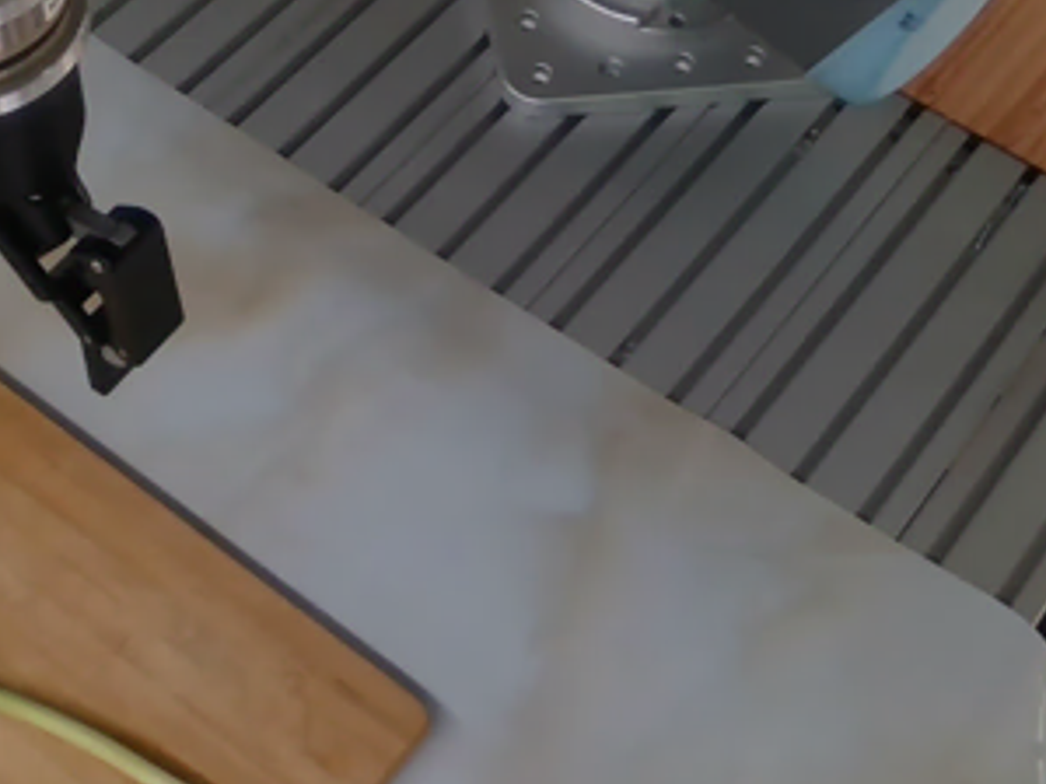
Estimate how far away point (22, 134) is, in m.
0.514
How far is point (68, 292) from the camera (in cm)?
57.8
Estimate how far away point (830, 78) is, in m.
0.899
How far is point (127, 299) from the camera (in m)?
0.556
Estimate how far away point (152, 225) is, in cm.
54.8
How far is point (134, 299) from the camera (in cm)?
56.0
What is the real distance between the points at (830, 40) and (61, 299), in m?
0.508
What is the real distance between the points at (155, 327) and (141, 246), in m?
0.041
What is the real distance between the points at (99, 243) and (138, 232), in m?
0.015
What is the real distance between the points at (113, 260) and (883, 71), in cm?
52.4
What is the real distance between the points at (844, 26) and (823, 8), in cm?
1.5
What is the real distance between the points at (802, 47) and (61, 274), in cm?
51.1
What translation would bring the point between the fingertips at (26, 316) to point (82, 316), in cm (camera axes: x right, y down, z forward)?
3.3, 0.6, -6.6
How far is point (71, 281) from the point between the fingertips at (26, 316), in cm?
7.6
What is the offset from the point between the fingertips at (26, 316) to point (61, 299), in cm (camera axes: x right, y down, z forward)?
2.6, 0.1, -7.2
